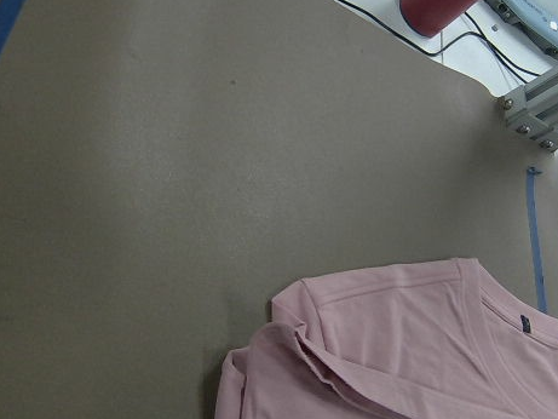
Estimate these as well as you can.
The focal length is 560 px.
Taking point x=256, y=81 as the closer one, how much farther is point x=528, y=58?
[1] 433 millimetres
[2] 257 millimetres
Answer: 1
Measure the straight-line distance from point x=419, y=360 to point x=521, y=351.
[1] 65 millimetres
[2] 101 millimetres
Answer: 2
Please identify which of point x=461, y=144 and point x=419, y=360 is nearest the camera.
[1] point x=419, y=360
[2] point x=461, y=144
Answer: 1
what's the real distance point x=256, y=81 to point x=528, y=58
[1] 2120 millimetres
[2] 306 millimetres
[3] 1112 millimetres
[4] 583 millimetres
Answer: 4
If I'm looking through this camera, how far away is point x=280, y=378?
[1] 41 millimetres
[2] 77 millimetres
[3] 147 millimetres
[4] 280 millimetres
Answer: 4
Which is closer: point x=521, y=351, point x=245, y=138?
[1] point x=245, y=138
[2] point x=521, y=351
Answer: 1
